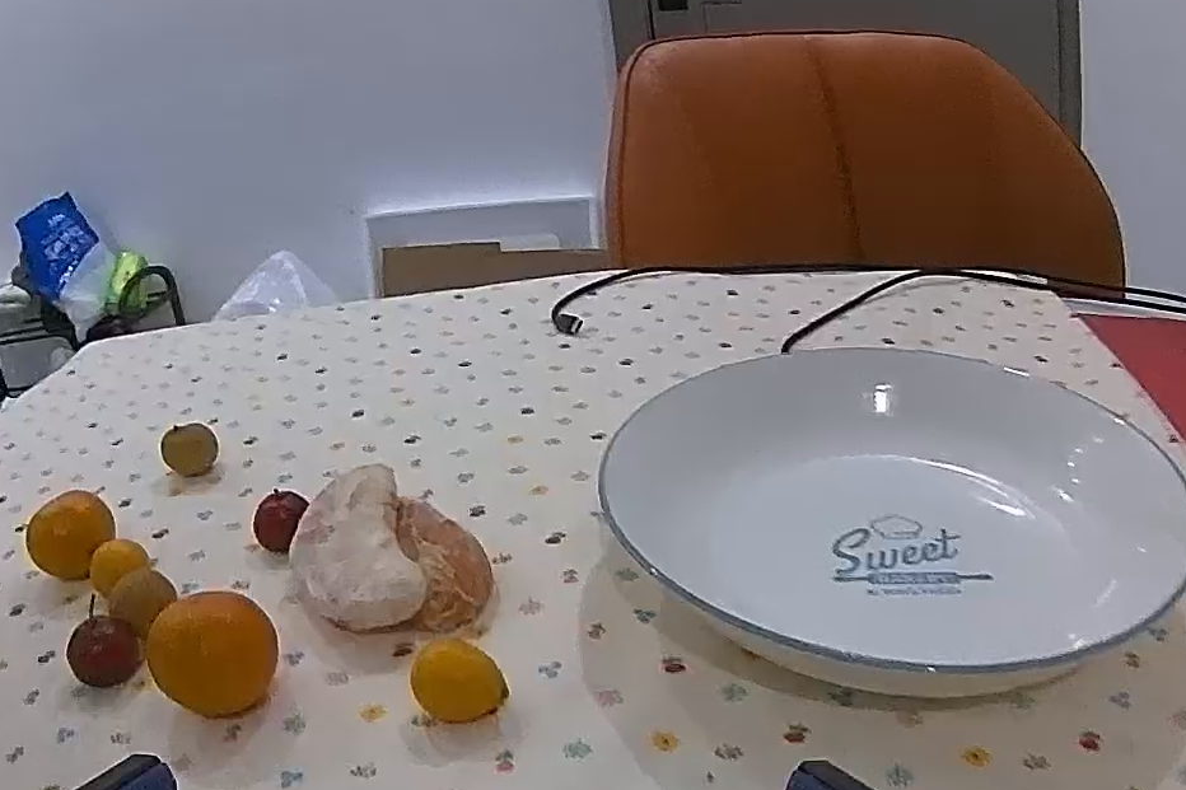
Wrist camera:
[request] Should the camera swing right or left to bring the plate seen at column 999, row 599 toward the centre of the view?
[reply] Right.
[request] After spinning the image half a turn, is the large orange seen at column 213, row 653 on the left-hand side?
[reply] No.
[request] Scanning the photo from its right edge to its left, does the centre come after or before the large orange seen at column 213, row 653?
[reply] Before.
